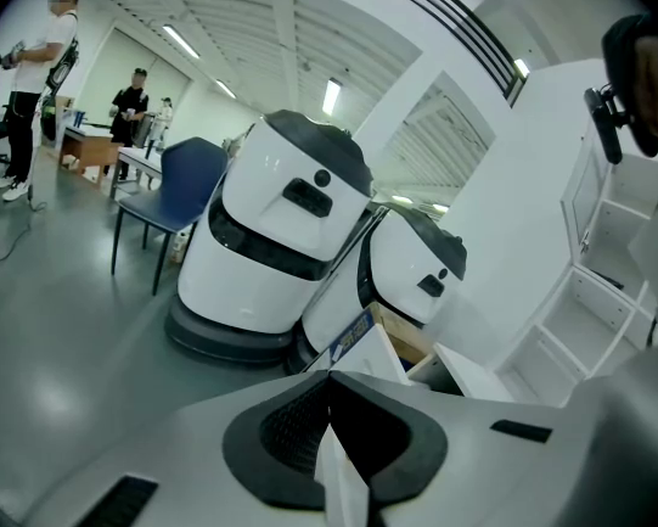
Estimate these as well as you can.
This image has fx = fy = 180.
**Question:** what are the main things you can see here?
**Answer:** two white and black machines, a blue chair, white shelves, desks, people, gripper jaws

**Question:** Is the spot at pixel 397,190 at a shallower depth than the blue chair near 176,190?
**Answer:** No.

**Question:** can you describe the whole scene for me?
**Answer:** it's an indoor workspace with a shiny grey-green floor and white walls, where two rounded white and black machines stand near a blue chair. people and desks are in the background on the left, and open white shelving is on the right. dark gripper jaws show at the bottom in front of a pale surface.

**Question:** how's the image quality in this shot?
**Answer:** it's bright enough to make things out, but the wide lens bends the edges and the picture looks a bit soft.

